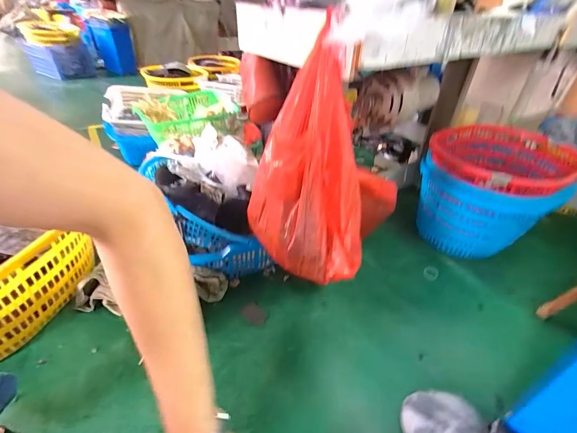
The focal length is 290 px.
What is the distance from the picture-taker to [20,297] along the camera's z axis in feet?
2.451

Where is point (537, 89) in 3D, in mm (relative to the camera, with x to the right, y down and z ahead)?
(1252, -636, 1481)

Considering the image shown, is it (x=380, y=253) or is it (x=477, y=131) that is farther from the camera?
(x=477, y=131)

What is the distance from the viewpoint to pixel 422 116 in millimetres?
1680

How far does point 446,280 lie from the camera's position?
1.093m

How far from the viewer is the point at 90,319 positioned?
0.902m

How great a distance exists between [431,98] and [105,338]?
126.1cm

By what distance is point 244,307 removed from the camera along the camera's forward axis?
0.953 metres

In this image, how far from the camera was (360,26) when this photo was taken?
0.617 m

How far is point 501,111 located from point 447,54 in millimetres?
1071

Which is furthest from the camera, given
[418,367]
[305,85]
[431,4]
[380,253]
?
[380,253]

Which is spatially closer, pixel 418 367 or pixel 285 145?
pixel 285 145

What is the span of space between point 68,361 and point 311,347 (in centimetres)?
66.9

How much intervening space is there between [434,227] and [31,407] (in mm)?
1358

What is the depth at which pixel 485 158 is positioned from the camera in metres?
1.411

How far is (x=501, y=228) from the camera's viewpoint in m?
1.060

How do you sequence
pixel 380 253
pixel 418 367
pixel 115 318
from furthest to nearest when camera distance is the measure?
1. pixel 380 253
2. pixel 115 318
3. pixel 418 367

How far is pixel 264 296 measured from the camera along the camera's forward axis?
0.995 meters

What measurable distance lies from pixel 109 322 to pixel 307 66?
3.011 ft

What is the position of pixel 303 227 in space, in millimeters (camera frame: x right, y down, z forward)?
(35, 27, 713)

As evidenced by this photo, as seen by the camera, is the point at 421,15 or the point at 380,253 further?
the point at 380,253

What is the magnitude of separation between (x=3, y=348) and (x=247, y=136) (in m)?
1.249

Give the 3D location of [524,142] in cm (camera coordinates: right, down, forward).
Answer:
(105.5, -33.2, 131.9)
